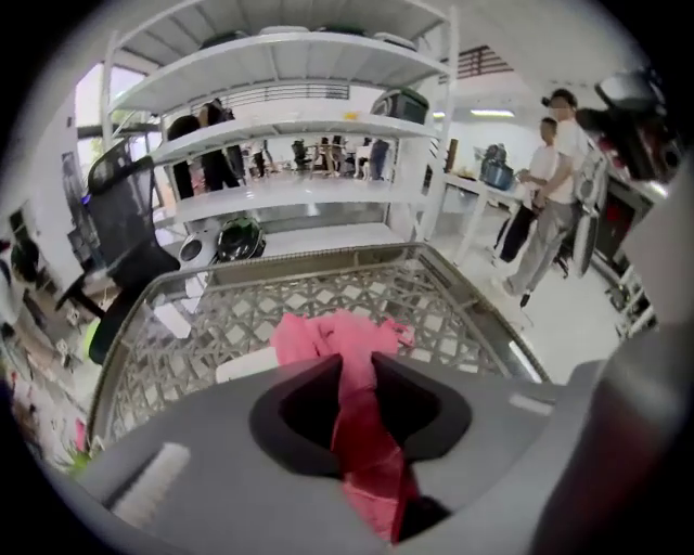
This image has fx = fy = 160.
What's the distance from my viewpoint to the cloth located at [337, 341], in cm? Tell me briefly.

The cloth located at [337, 341] lies at roughly 8.7 centimeters from the camera.

